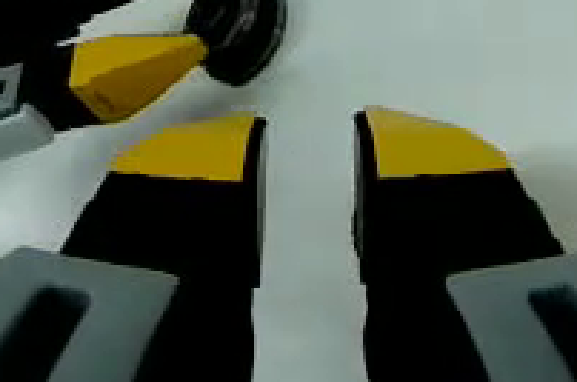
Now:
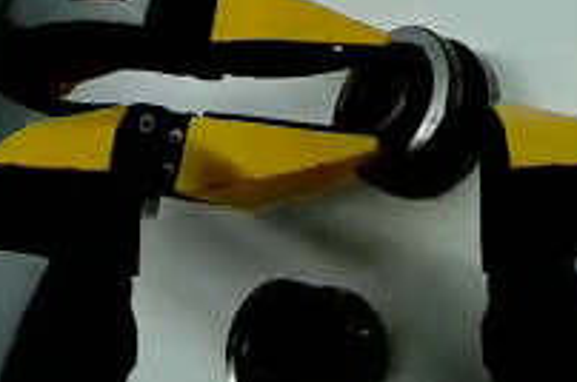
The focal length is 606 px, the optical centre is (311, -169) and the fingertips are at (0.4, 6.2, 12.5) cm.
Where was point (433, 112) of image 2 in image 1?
[241, 20]
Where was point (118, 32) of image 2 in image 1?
out of view
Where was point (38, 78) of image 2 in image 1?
out of view
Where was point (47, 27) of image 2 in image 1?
out of view
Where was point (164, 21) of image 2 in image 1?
out of view
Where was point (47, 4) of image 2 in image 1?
out of view
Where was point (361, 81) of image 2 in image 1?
[204, 2]
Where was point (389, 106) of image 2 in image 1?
[214, 14]
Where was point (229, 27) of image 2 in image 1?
out of view
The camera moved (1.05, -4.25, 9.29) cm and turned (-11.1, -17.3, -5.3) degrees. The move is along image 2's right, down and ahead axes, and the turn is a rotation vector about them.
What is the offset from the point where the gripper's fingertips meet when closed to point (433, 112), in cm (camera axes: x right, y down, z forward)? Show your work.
In image 1: (241, 20)
Lens distortion: too large to triangulate
Depth ≈ 12.3 cm
Right of the camera ≈ 2.7 cm
Down from the camera ≈ 6.3 cm
Offset = (right, down, depth) - fingertips = (2.7, 6.3, 12.3) - (0.4, 6.2, 12.5) = (2.3, 0.1, -0.2) cm
Between the fingers? maybe
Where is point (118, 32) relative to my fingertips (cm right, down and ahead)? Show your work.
In image 1: out of view, so can't triangulate
Depth ≈ 16.1 cm
Right of the camera ≈ -5.6 cm
Down from the camera ≈ 5.8 cm
Offset = (right, down, depth) - fingertips = (-5.6, 5.8, 16.1) - (0.4, 6.2, 12.5) = (-6.0, -0.4, 3.6) cm
Between the fingers? no
